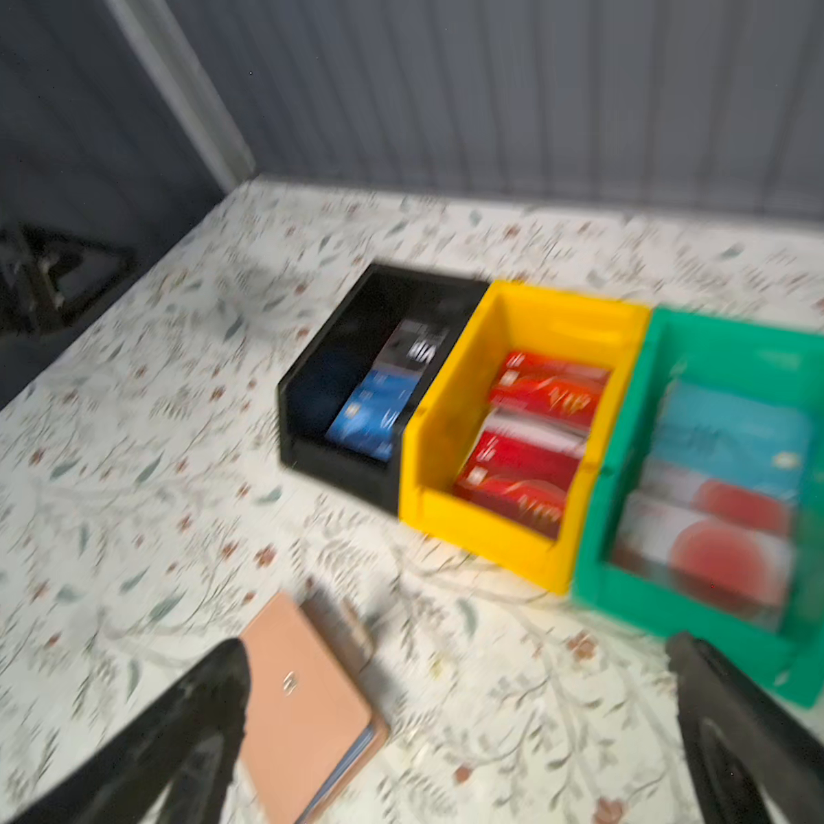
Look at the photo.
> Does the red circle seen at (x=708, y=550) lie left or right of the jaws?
Right.
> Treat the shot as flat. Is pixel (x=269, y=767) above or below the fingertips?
Below.
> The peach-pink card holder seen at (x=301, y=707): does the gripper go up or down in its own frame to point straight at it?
Down.
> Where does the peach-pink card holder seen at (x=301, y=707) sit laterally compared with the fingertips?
Left 0.102 m.
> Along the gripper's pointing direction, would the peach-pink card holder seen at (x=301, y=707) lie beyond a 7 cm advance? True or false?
True.
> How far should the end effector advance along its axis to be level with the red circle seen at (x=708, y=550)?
0.147 m.
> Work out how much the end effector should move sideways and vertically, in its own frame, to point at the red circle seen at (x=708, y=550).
Right 0.140 m, down 0.106 m.
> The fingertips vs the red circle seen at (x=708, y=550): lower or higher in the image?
Lower.
